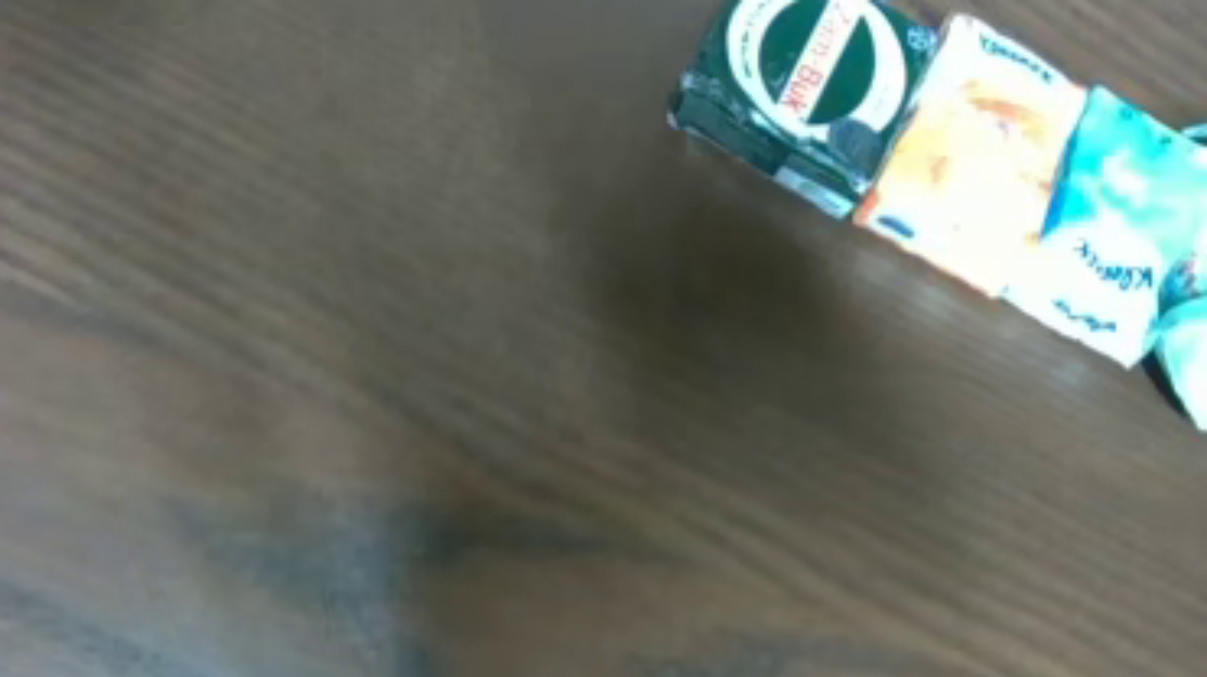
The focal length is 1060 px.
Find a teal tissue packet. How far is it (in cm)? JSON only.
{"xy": [1176, 268], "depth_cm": 32.1}
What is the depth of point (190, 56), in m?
0.282
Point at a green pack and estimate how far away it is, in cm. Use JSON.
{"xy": [792, 96], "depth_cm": 30.4}
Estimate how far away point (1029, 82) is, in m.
0.320
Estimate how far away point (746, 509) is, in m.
0.293
